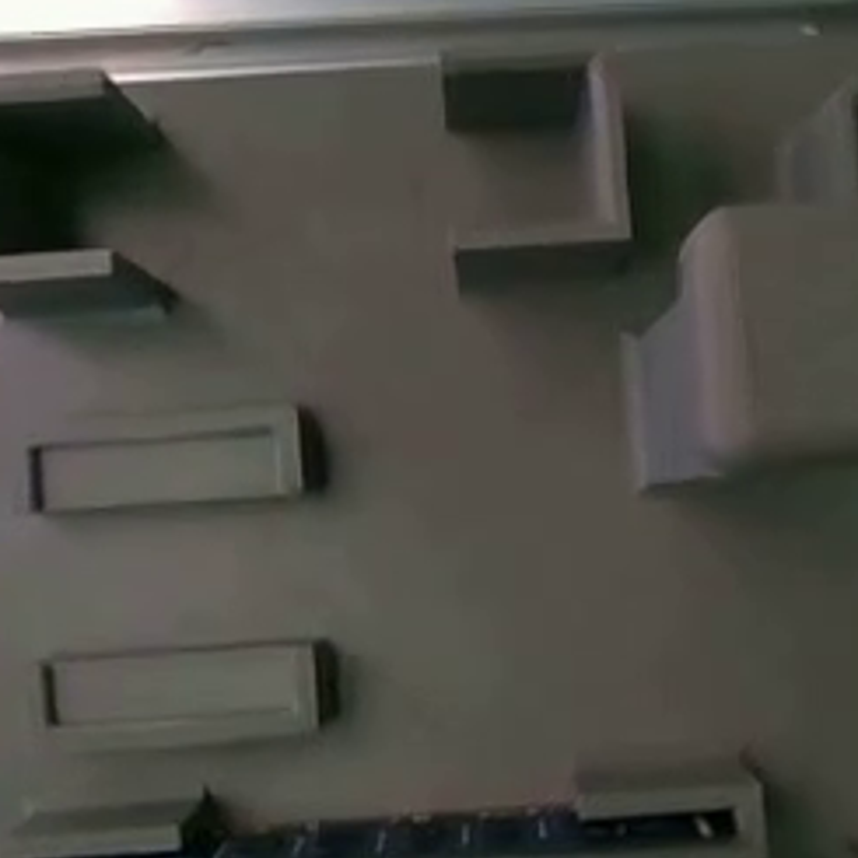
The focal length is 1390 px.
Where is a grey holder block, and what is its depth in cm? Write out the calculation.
Location: (807, 344)
Endpoints: (774, 205), (805, 463)
Span in pixels = sqrt((805 - 774)^2 + (463 - 205)^2) = 260 px
Physical span ≈ 2.8 cm
Distance = focal length * physical span / span in pixels = 1390 * 2.8 / 260 = 15.0 cm
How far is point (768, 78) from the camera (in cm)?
29.0
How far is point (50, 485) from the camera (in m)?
0.275
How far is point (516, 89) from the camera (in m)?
0.262
